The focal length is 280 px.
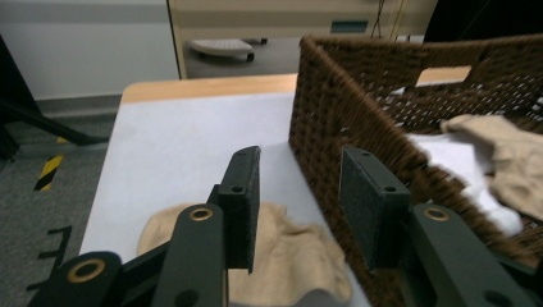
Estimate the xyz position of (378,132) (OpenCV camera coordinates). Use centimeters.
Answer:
(6.3, -1.3, 16.5)

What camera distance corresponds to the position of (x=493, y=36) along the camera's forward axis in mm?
1333

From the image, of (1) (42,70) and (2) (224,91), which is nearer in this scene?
(2) (224,91)

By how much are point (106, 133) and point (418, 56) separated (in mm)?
1384

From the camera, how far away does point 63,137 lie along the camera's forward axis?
1.161m

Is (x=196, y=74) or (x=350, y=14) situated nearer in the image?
(x=350, y=14)

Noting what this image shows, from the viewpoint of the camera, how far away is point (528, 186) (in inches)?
10.05

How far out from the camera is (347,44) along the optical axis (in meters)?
0.270

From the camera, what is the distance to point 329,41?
0.862 feet

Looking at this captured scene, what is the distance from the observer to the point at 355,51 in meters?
0.278

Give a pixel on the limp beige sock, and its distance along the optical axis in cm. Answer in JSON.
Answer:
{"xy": [282, 262], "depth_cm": 21.4}

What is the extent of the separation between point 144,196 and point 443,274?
26.1cm

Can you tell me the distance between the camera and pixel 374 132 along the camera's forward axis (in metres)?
0.168

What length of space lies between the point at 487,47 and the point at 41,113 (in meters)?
1.608

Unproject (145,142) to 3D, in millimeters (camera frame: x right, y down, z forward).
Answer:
(-147, -13, 321)

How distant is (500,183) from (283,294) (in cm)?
23.2

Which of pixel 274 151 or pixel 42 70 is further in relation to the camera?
pixel 42 70

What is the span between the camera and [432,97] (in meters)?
0.338
